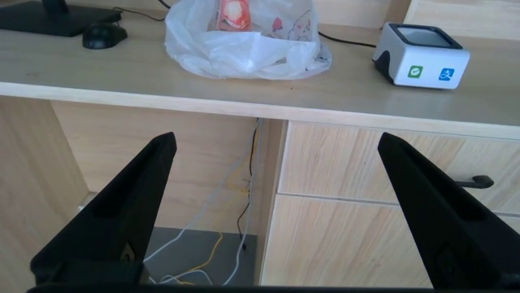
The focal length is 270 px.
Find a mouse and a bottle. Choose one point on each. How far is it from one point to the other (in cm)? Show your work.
Mouse: pixel (103, 35), depth ≈ 43.0 cm
Bottle: pixel (233, 21), depth ≈ 43.4 cm
Gap across the image ≈ 21.5 cm
Depth gap = 43.4 - 43.0 = 0.4 cm
Distance = √(gap across the image² + depth gap²) = √(21.5² + 0.4²) = 21.5 cm
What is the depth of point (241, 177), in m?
0.987
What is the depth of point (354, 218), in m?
0.432
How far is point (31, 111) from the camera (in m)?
0.797
